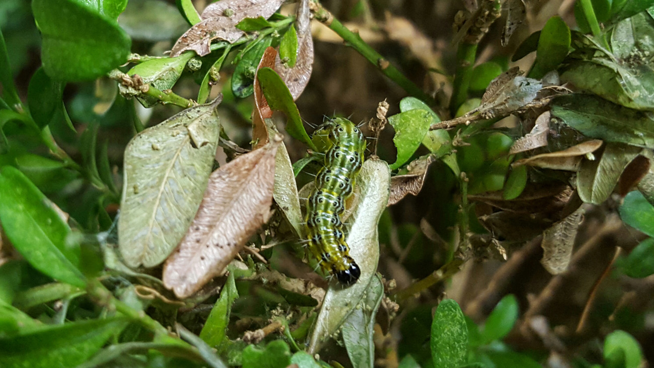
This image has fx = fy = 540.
Input: Tell me the actual length of the curled dry leaf at 165,183. Reply in plain English.
Output: About 0.8 inches, I think.
Input: Estimate the dried brown leaf at 223,219's real width, not how big it looks in the image. Reply in plain English.
Output: About 0.3 inches across.
Input: How long is the pale dried leaf at 358,250? Reply in plain English.
Output: Around 1.2 inches long.
Input: Width across the curled dry leaf at 165,183, please. Reply in plain English.
Output: That'd be about 0.4 inches.
Input: Distance of the dried brown leaf at 223,219 from the lens? Reply in plain English.
Output: About 2.6 inches.
Input: How long would the dried brown leaf at 223,219 be if I held it up to a ruler? Reply in plain English.
Output: Estimated 0.9 inches.
